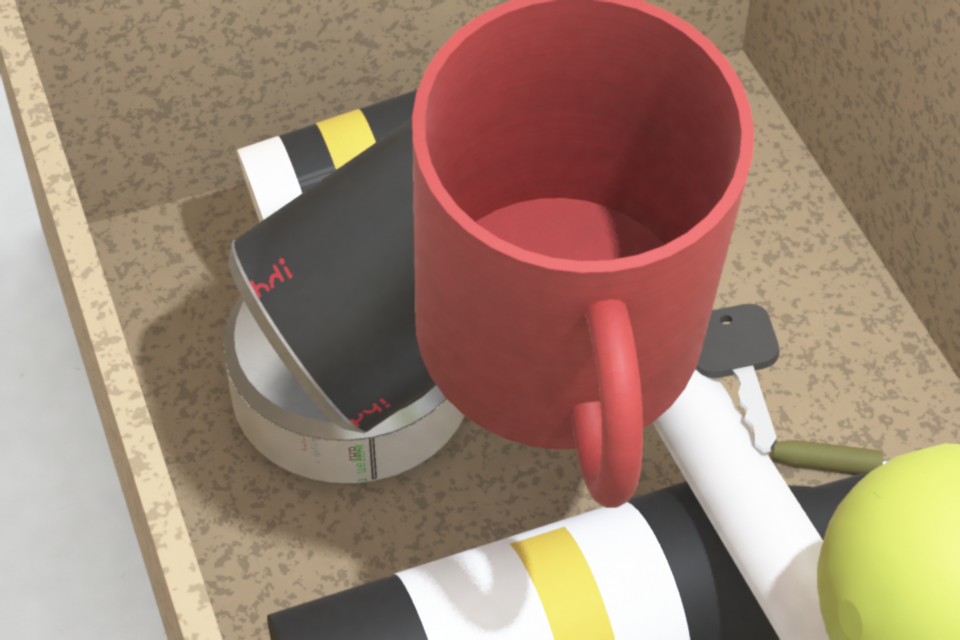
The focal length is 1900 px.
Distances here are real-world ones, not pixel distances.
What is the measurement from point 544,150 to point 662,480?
16.2 centimetres

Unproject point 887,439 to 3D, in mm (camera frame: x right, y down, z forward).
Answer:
(142, 42, 663)

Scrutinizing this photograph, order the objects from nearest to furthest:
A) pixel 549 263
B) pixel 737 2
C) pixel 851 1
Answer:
pixel 549 263 < pixel 851 1 < pixel 737 2

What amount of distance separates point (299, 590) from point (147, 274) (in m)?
0.150

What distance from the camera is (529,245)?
549mm

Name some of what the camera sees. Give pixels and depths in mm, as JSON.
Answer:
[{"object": "key", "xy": [741, 360], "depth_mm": 583}, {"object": "mug", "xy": [576, 181], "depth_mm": 549}]

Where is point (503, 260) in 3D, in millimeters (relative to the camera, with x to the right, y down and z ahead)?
(5, -14, 443)

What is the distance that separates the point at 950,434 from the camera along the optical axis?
665 mm

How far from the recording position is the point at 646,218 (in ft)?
1.802

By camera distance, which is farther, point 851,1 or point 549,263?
point 851,1

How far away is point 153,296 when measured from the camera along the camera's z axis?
0.702 metres

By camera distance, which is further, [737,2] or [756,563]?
[737,2]

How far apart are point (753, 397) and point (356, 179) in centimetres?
13.7

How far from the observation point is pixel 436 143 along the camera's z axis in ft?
1.609

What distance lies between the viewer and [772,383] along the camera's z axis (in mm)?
678

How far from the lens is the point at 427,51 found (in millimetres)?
719

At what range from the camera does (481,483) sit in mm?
652

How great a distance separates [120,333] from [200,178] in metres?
0.254
